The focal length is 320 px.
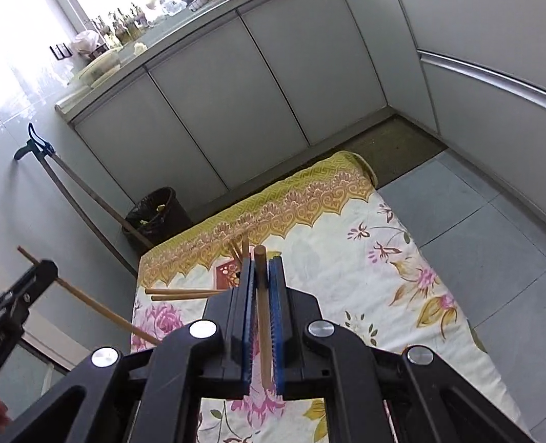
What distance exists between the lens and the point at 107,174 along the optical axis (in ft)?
4.001

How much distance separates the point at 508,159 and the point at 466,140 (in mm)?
195

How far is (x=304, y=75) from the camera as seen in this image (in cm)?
114.1

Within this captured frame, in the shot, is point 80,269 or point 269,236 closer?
point 269,236

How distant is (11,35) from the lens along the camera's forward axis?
30.73 inches

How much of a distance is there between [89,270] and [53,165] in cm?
38.7

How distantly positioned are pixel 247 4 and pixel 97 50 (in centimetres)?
97.8

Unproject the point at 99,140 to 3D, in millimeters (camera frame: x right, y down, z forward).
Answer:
(-714, -321, 1131)

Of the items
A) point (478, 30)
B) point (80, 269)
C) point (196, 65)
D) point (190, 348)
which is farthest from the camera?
point (196, 65)

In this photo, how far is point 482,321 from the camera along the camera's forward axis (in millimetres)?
593

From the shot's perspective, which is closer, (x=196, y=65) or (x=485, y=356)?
(x=485, y=356)

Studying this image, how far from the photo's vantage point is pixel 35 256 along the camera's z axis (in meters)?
0.680

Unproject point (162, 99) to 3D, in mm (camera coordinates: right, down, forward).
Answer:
(-422, -463, 1092)

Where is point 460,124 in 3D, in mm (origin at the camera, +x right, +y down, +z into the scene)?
(567, -275, 796)

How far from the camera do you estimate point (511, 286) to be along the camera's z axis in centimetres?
59.9

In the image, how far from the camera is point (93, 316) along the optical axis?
79.6cm

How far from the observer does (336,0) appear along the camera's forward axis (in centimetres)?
97.2

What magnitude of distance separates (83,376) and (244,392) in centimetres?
3.8

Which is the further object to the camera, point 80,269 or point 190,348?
point 80,269

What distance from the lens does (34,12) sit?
978mm

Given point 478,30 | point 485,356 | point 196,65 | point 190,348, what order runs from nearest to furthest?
point 190,348 → point 485,356 → point 478,30 → point 196,65

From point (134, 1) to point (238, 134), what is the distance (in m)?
1.077

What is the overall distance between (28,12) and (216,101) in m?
1.136
